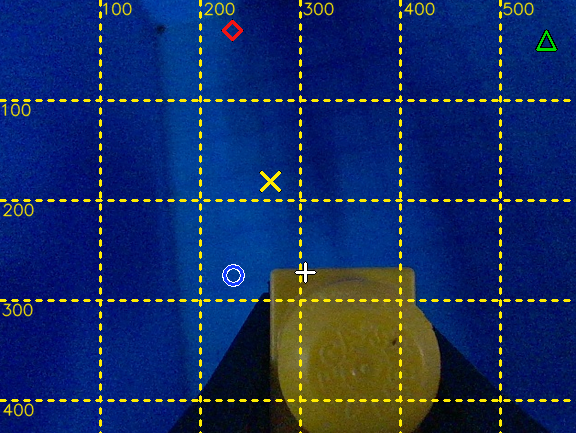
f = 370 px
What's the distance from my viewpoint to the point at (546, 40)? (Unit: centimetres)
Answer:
23.0 cm
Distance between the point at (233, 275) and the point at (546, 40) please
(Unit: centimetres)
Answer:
24.3 cm
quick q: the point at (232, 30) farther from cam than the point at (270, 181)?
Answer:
Yep
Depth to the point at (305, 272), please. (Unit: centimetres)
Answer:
8.2 cm
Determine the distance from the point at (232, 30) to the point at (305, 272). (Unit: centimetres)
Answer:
23.9 cm
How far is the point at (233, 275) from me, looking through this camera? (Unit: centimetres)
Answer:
21.6 cm
